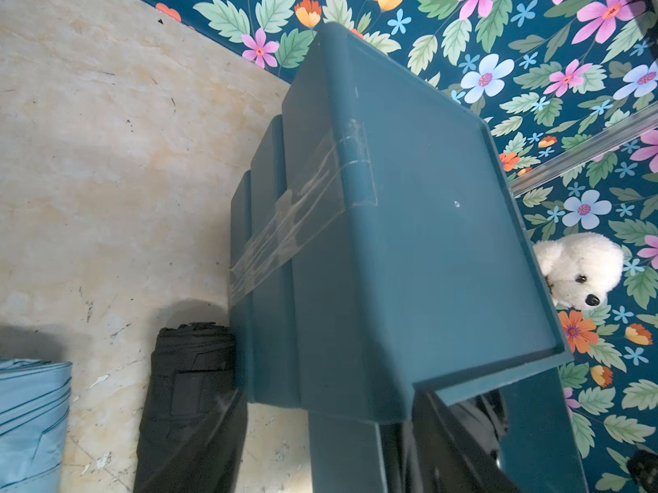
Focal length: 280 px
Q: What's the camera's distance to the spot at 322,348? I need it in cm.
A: around 13.9 centimetres
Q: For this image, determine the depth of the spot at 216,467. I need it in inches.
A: around 2.7 inches
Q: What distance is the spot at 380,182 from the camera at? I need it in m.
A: around 0.139 metres
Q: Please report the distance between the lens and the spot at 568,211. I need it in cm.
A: around 66.4 centimetres
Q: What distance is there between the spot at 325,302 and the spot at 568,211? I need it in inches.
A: around 31.5 inches
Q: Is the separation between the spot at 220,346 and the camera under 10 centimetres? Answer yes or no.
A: no
